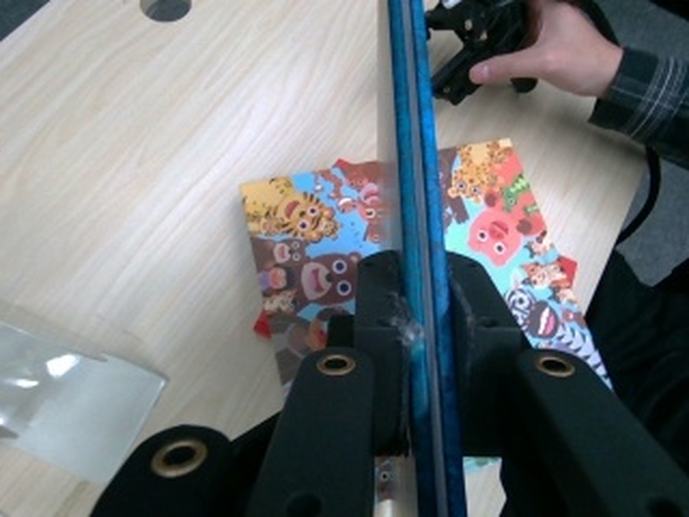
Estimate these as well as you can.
<question>Looking at this photo, what's the depth of pixel x=274, y=337 in cm? Leave out the unit.</question>
<answer>36.2</answer>
<question>Please compute the straight-line distance between pixel x=491, y=382 and pixel x=311, y=65. Use cm. Leave out the unit.</question>
<answer>46.1</answer>
<question>how far is it pixel x=494, y=427 to pixel x=274, y=337
Use cm. Leave out the unit.</question>
<answer>29.6</answer>
<question>At what distance from the camera does pixel x=287, y=235 appear in cm? Leave out the unit.</question>
<answer>39.0</answer>
